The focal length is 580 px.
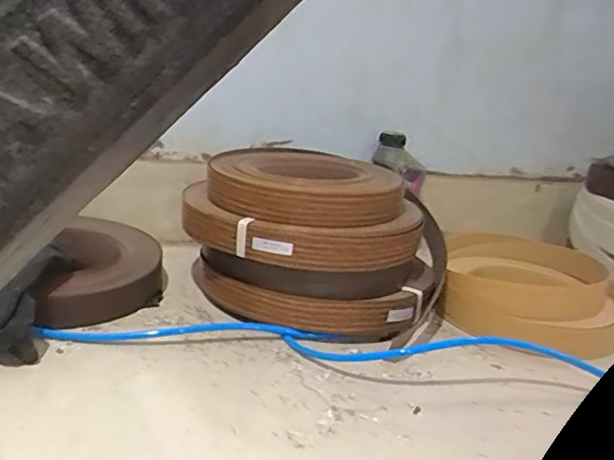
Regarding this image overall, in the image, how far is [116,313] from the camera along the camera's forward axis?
2.380 feet

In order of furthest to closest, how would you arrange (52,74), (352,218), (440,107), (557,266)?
(440,107) > (557,266) > (352,218) > (52,74)

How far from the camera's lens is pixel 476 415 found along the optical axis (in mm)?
627

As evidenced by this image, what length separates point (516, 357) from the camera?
76.1cm

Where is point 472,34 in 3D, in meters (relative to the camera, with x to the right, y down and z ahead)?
(0.307, -0.366, 1.109)

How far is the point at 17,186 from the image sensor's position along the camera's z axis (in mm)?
153

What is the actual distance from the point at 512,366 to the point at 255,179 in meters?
0.400

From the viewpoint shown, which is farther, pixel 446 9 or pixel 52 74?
pixel 446 9

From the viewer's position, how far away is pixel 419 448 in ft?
1.850

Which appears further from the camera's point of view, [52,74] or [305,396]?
[305,396]

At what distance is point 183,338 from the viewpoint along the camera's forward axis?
685 millimetres

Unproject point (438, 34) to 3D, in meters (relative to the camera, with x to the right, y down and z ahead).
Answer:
(0.249, -0.374, 1.128)

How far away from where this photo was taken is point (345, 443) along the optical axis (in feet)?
1.822

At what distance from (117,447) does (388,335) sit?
368 mm

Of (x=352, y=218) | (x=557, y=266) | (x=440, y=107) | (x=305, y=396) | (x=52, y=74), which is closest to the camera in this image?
(x=52, y=74)

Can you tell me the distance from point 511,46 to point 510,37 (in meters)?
0.015

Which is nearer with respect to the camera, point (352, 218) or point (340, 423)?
point (340, 423)

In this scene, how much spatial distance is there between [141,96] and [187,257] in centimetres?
84.4

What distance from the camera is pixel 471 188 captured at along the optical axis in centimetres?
115.7

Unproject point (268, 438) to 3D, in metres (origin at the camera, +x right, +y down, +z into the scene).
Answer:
(-0.037, 0.197, 0.548)

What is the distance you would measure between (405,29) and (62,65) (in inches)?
42.09

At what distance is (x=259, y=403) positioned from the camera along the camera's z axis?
60.1 centimetres
